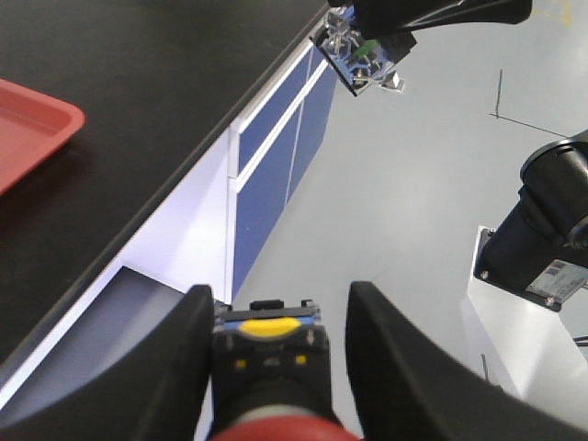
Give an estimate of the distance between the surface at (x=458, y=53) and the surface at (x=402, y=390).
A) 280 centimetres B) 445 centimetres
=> A
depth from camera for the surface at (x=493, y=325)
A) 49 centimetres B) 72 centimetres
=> A
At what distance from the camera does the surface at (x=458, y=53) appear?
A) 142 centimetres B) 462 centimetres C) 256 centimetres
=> C
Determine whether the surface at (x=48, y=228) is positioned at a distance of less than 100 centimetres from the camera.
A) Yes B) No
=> A
